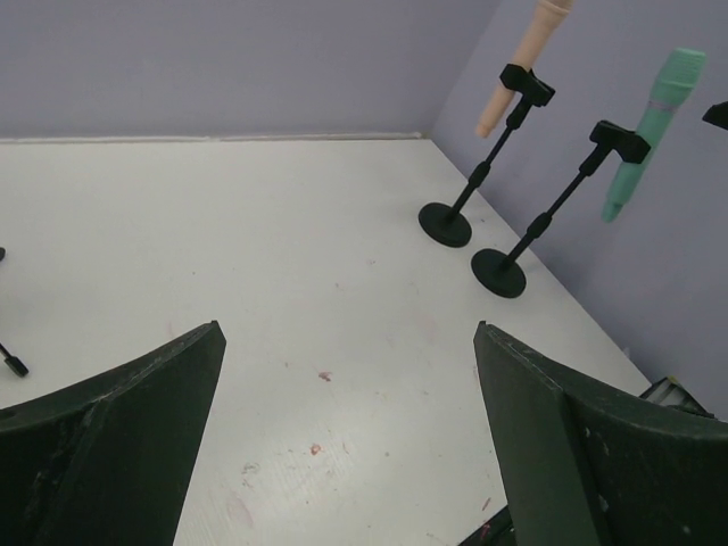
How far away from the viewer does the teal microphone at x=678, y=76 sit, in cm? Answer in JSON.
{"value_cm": 54.1}
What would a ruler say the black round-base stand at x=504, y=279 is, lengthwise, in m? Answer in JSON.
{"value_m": 0.106}
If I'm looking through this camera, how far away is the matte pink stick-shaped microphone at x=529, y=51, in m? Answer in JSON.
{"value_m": 0.647}
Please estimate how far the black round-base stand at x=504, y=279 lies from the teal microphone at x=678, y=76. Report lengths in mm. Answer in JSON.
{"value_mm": 385}
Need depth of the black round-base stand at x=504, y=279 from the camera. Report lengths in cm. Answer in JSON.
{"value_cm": 80.1}
